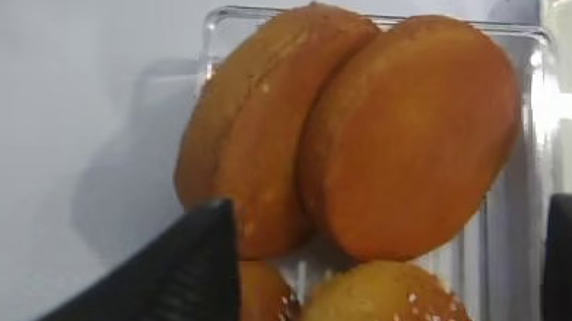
**Question:** Suppose you drive the end effector forward by 27 cm. Would you still come up short of the bun halves at [410, 134]?
**Answer:** Nope

**Question:** Work out how far left or right the bun halves at [410, 134] is from the claw. Report lengths in centimeters.
**Answer:** Right: 1.0 cm

